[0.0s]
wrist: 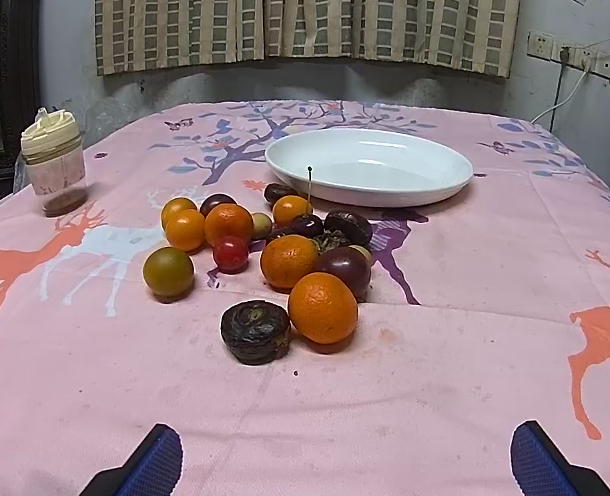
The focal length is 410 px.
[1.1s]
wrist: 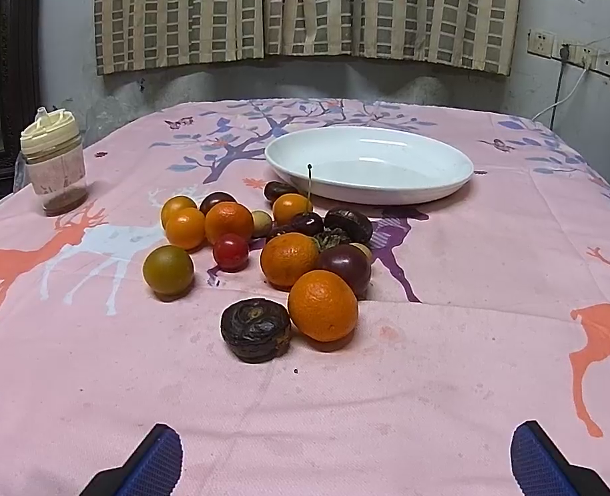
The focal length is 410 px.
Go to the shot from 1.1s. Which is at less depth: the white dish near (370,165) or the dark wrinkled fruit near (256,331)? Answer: the dark wrinkled fruit
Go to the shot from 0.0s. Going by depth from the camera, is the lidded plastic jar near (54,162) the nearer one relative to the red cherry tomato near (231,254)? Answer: no
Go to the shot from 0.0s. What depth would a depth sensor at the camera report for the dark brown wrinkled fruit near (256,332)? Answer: 240 millimetres
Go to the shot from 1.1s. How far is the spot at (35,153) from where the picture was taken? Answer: 422 millimetres
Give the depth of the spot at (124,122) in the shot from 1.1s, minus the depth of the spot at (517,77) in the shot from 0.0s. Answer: 251 millimetres
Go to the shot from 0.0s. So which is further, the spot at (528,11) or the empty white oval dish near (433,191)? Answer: the spot at (528,11)
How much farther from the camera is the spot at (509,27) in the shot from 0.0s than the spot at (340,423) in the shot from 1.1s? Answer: 787 millimetres
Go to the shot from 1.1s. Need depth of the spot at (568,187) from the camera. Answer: 486 millimetres
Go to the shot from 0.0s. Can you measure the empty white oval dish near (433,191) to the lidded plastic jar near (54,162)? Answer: 443 millimetres
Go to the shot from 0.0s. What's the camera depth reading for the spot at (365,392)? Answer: 216 millimetres
